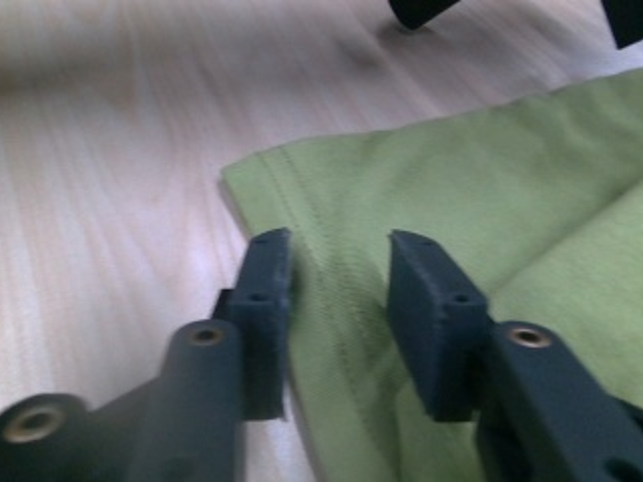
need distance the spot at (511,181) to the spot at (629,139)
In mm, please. 50 mm.
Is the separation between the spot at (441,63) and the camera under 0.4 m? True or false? True.
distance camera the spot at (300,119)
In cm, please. 15 cm.
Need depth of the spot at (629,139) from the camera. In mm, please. 143 mm.
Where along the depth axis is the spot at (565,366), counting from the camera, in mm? 59 mm.
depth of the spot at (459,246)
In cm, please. 11 cm.
